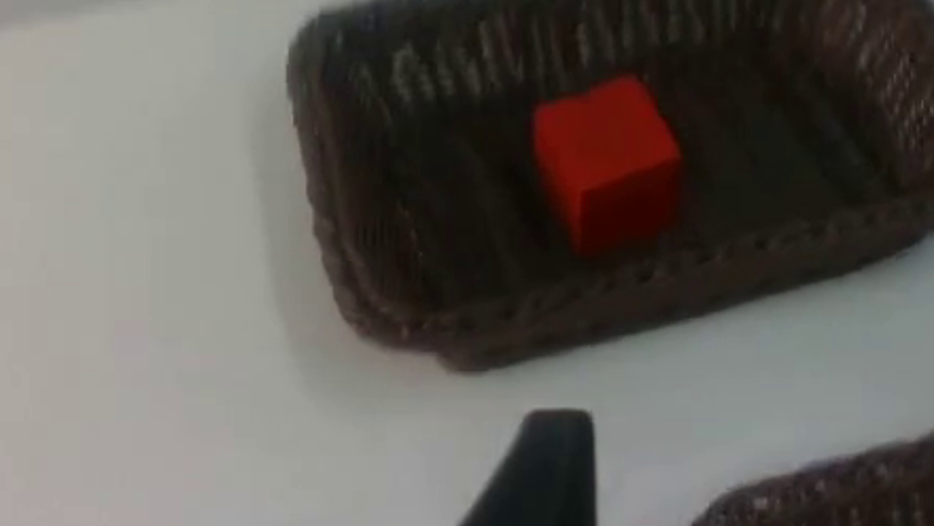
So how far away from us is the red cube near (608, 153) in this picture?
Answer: Close to 544 millimetres.
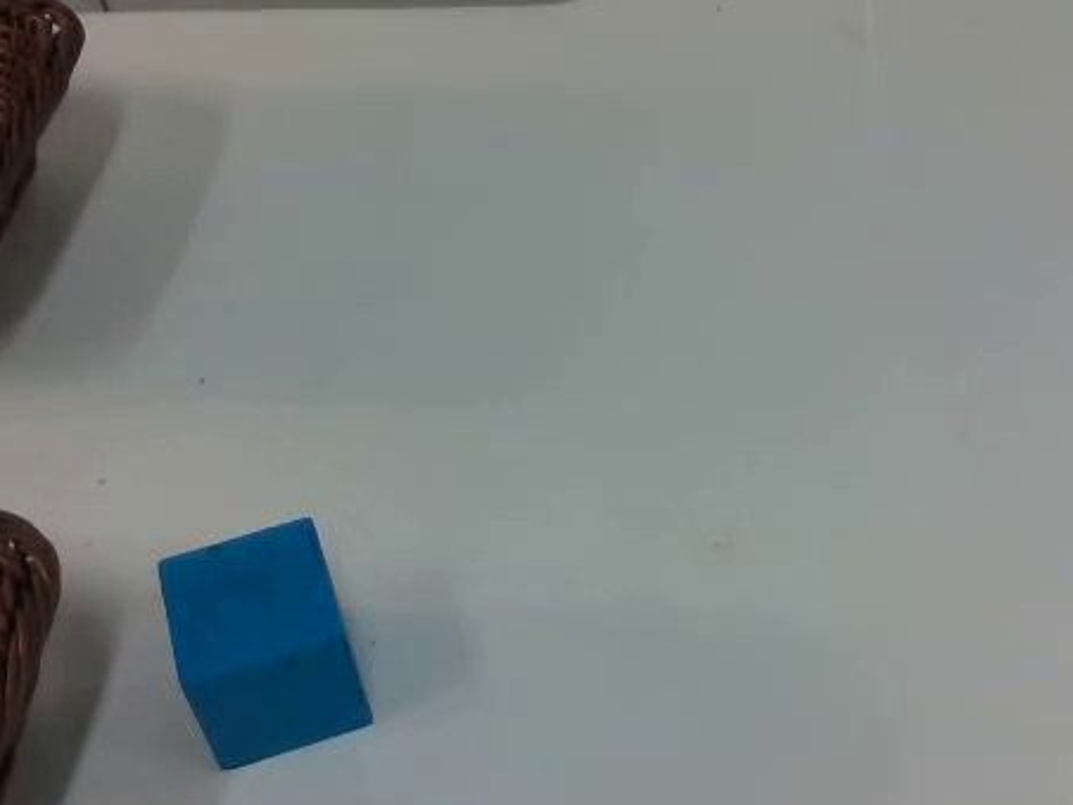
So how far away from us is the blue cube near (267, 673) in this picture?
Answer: Close to 418 millimetres.
